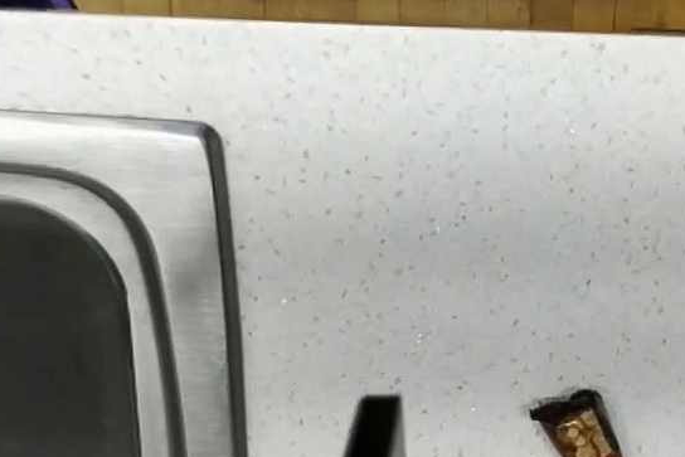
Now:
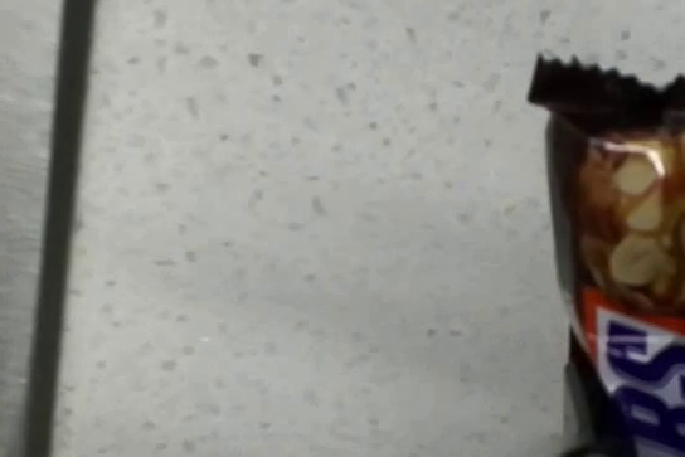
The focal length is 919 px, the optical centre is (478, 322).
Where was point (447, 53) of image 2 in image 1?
out of view
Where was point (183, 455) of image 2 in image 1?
out of view
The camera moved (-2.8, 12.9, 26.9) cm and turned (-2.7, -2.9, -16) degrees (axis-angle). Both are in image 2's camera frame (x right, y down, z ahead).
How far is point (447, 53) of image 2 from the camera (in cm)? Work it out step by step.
Same point in image 1: out of view, so can't triangulate
Estimated depth ≈ 21.4 cm
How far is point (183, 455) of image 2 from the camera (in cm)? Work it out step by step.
Same point in image 1: out of view, so can't triangulate
Estimated depth ≈ 25.9 cm
